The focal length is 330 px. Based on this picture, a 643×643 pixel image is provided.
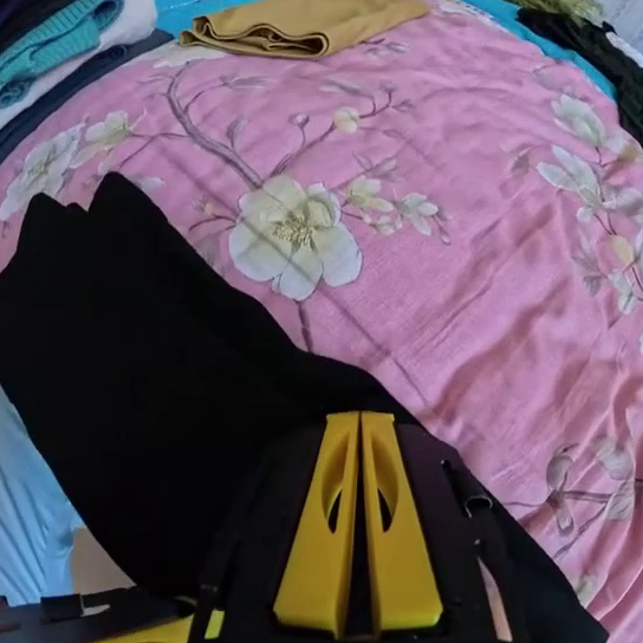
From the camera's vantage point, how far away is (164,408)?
0.588ft

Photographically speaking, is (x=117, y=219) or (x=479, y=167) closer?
(x=117, y=219)

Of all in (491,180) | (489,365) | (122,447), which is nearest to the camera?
(122,447)

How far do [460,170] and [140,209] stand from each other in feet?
0.888

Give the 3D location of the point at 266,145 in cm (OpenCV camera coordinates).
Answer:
(-4.9, -15.6, 27.9)

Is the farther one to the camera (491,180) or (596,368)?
(491,180)

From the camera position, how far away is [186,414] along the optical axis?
0.177 metres

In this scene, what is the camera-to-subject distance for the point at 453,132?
0.992 feet

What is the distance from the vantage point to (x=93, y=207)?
9.70 inches

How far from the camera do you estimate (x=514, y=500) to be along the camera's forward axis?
17.2cm

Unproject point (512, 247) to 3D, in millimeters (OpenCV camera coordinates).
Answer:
(157, -71, 254)

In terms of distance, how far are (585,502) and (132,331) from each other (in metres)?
0.345

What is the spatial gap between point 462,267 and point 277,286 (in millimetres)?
137

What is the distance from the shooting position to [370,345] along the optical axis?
0.700ft

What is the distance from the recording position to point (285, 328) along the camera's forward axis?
220mm

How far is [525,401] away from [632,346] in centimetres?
16.0

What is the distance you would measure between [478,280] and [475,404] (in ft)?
0.316

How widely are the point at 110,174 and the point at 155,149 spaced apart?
0.165 ft

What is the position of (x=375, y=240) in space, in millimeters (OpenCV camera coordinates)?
(38, -60, 242)

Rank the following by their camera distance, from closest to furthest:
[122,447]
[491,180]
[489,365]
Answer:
1. [122,447]
2. [489,365]
3. [491,180]

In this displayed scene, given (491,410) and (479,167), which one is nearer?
(491,410)

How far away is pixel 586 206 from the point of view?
0.950ft

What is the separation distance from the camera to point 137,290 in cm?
21.0
